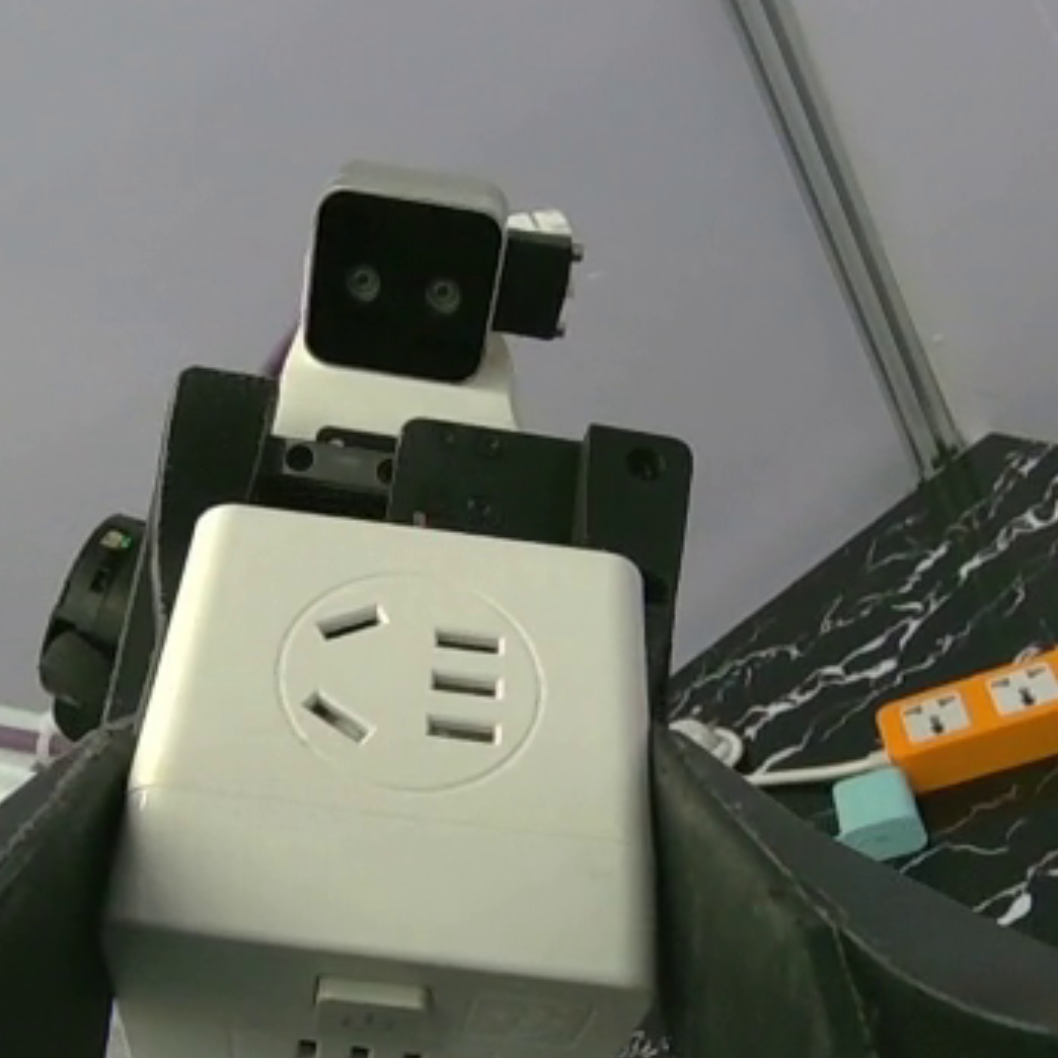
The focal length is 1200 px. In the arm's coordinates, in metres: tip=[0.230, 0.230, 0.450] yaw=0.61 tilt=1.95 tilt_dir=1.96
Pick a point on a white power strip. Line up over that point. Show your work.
White power strip: pixel (378, 916)
Going straight down, the gripper lands at: (387, 757)
Offset right in the picture ≈ -0.001 m
Offset up in the picture ≈ -0.031 m
Picture right, in the arm's axes = (cos(yaw), sin(yaw)) = (cos(0.61), sin(0.61)) = (0.820, 0.573)
Picture up, in the arm's axes = (-sin(yaw), cos(yaw)) = (-0.573, 0.820)
Move = offset right × picture right + offset up × picture up = -0.001 × (0.820, 0.573) + (-0.031) × (-0.573, 0.820) = (0.017, -0.026) m
New position = tip + move = (0.230, 0.230) + (0.017, -0.026) = (0.247, 0.204) m
Length of the move = √(0.017² + (-0.026)²) = 0.031 m
Lined up to begin with (within 0.02 m)? 0.031 ≥ 0.02, so no
